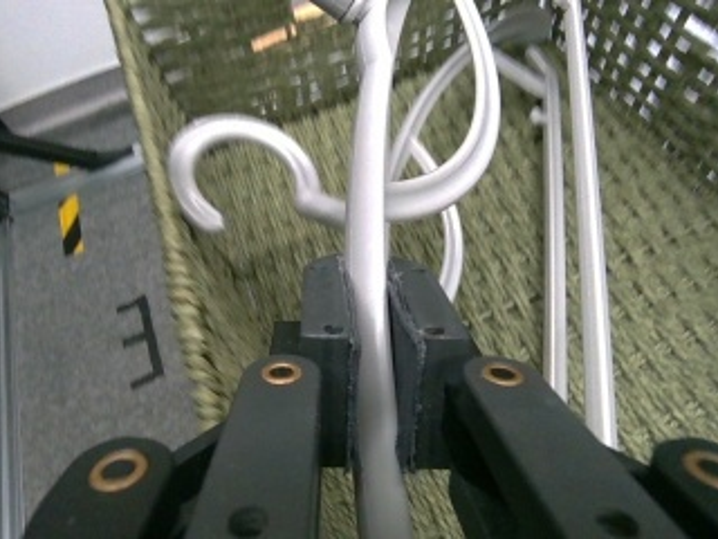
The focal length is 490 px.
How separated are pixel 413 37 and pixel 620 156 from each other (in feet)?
0.474

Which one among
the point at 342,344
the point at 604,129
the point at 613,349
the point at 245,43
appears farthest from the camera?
the point at 604,129

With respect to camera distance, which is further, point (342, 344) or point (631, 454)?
point (631, 454)

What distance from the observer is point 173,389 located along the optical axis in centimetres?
86.6

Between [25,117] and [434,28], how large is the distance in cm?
132.7

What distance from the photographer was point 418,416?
0.079 metres

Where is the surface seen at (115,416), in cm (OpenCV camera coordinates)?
(-44.5, 26.9, 84.9)

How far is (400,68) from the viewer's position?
33.0 centimetres

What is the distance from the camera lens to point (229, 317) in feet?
0.613

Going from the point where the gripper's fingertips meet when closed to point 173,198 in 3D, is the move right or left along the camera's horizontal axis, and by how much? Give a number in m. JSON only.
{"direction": "left", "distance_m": 0.065}

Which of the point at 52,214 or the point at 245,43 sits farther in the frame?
the point at 52,214

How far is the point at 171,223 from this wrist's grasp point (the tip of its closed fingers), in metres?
0.069

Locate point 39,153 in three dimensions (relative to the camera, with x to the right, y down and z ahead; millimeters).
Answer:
(-739, -267, 1055)

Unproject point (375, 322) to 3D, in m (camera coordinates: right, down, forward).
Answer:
(0.003, 0.010, 0.091)

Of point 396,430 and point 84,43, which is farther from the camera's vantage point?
point 84,43

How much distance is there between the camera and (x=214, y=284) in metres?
0.177

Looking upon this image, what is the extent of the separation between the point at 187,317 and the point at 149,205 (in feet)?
3.513

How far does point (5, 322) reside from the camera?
3.160 feet

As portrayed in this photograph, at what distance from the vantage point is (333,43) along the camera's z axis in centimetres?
29.8

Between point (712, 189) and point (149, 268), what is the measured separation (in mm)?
970

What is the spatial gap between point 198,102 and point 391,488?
0.894 ft

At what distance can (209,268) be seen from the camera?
7.29 inches

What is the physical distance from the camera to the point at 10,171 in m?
1.186

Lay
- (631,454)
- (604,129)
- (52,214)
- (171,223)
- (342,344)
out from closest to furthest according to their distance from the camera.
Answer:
1. (342,344)
2. (171,223)
3. (631,454)
4. (604,129)
5. (52,214)

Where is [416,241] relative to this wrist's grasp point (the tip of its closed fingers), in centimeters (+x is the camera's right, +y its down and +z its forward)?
(3.2, -2.3, 16.0)

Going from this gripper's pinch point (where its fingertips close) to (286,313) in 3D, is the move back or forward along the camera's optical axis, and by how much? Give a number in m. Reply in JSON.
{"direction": "forward", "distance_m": 0.141}
